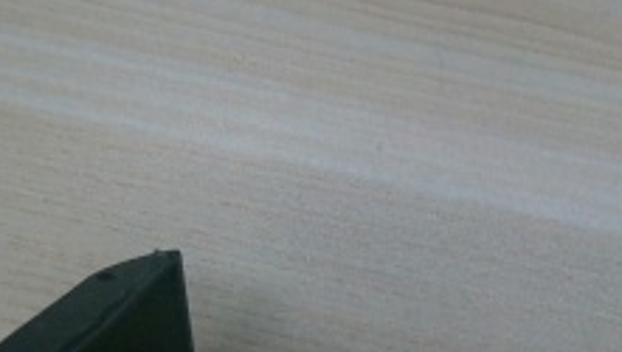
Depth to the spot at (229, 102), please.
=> 13.4 cm.
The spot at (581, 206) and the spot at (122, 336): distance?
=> 8.1 cm.
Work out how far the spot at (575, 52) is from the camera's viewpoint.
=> 12.9 cm.
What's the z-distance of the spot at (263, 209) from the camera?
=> 11.9 cm.
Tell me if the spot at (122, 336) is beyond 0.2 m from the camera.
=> No.
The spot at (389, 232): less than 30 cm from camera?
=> Yes.
